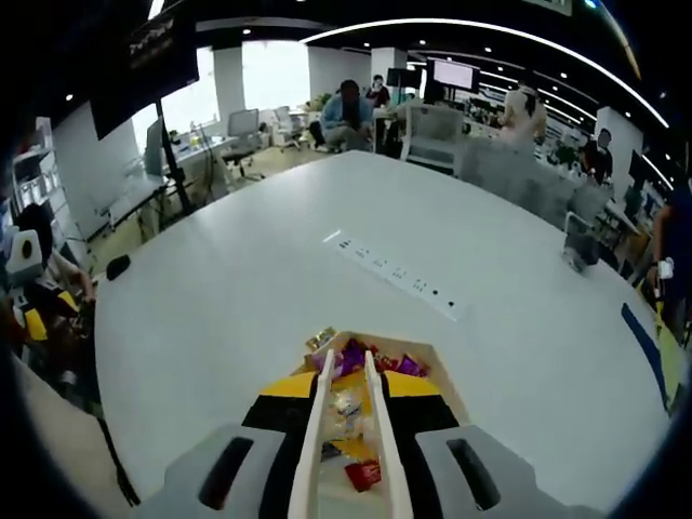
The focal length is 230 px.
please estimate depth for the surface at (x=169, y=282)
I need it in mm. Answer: About 373 millimeters
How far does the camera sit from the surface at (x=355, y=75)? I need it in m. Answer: About 4.398 meters
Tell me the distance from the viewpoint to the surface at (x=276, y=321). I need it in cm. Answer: About 32.1 centimeters
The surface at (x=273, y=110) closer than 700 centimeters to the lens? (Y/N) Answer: Y
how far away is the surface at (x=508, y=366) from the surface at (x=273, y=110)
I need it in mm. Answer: About 4761 millimeters
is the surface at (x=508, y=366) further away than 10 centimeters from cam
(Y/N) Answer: Y
